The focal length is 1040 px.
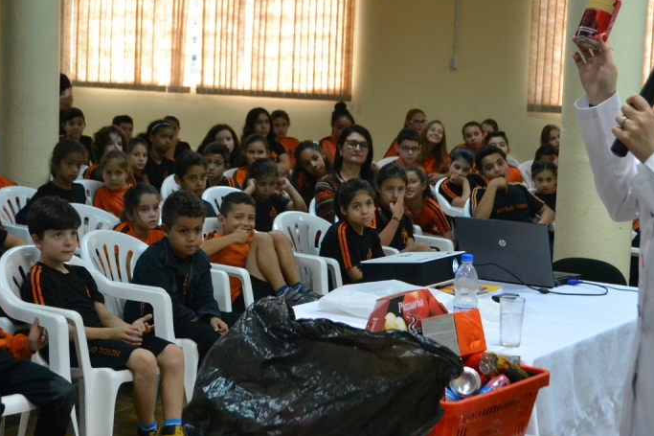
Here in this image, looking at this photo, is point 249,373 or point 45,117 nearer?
point 249,373

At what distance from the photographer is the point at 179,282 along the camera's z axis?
4113mm

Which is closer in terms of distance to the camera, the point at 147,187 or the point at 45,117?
the point at 147,187

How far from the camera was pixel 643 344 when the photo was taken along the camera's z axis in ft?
6.01

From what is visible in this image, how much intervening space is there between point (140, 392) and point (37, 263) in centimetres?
59

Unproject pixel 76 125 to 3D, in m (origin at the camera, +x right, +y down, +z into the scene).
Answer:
(-1.90, -0.70, 7.88)

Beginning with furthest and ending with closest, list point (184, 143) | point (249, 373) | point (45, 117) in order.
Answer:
point (184, 143), point (45, 117), point (249, 373)

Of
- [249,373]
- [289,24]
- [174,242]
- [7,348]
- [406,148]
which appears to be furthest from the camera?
[289,24]

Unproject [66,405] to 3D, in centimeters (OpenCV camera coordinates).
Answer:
(-81, 59, 323)

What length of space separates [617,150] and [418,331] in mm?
548

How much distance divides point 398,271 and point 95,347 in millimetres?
1110

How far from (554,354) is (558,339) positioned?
135 millimetres

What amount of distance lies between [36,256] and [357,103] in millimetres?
7198

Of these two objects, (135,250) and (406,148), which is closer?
(135,250)

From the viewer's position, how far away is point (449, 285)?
3.79 meters

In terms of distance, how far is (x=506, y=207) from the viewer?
6.42 metres

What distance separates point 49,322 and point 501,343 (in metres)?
1.52

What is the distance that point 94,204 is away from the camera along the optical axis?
6095 mm

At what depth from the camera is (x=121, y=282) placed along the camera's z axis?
13.5 feet

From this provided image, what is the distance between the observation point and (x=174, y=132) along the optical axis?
7.60m

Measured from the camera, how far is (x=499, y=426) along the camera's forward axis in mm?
2003

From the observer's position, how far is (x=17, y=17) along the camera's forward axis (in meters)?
5.93

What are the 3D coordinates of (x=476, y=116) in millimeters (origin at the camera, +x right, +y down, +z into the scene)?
(1495, -1016, 10374)
